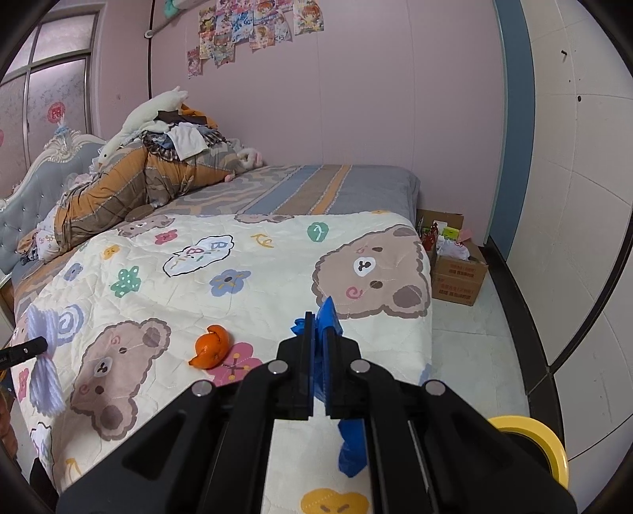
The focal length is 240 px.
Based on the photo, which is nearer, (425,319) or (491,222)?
(425,319)

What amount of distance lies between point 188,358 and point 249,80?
182.7 centimetres

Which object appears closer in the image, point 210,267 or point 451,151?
point 210,267

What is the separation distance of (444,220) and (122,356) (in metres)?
1.728

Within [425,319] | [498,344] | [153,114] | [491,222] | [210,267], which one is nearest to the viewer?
[425,319]

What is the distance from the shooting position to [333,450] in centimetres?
18.2

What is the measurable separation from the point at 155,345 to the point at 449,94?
170.5 centimetres

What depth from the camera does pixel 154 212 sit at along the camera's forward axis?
1.042 m

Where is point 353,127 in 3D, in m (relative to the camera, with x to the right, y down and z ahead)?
(0.224, -0.822, 1.388)

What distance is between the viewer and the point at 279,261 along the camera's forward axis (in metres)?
0.460

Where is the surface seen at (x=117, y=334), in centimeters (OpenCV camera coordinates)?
(-35.1, 13.7, 30.2)

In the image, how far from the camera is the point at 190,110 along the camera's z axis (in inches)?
51.40

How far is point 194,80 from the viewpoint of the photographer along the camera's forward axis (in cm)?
145.8

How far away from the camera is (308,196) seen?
99.0 centimetres

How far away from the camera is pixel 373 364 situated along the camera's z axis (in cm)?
8.0

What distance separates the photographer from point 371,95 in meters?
1.236

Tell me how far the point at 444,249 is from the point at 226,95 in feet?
6.073

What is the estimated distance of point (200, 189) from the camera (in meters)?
1.301

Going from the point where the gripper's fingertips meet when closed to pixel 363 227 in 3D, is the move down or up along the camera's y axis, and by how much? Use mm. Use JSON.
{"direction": "up", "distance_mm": 100}

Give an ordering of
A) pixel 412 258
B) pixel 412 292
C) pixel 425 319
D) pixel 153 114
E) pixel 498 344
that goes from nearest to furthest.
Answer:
pixel 425 319 < pixel 412 292 < pixel 412 258 < pixel 498 344 < pixel 153 114

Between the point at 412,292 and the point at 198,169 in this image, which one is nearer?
the point at 412,292

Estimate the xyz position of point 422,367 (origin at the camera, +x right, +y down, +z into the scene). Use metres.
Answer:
(0.119, 0.127, 0.238)

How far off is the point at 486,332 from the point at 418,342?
1.018m

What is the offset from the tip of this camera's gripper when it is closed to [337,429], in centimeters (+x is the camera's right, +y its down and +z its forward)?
(1.9, 14.0, 7.2)

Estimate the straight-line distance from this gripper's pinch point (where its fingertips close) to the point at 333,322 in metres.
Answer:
0.013

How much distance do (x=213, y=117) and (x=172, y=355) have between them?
1943 millimetres

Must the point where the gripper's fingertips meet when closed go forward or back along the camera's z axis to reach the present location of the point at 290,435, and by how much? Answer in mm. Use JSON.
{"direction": "forward", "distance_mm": 67}
